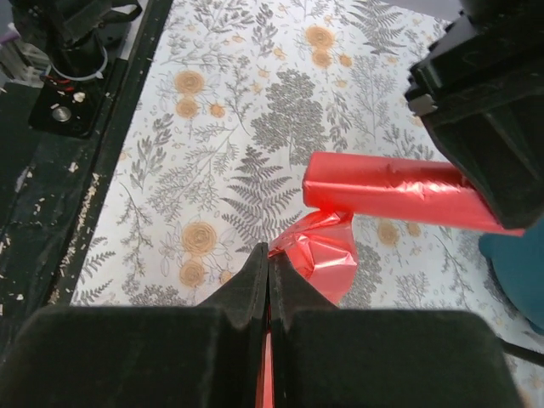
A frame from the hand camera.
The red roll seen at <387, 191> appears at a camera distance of 17.9 cm.
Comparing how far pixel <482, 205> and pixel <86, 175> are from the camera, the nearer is pixel <482, 205>.
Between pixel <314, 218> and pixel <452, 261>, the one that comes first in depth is pixel <314, 218>.
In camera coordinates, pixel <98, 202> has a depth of 38.2 cm.
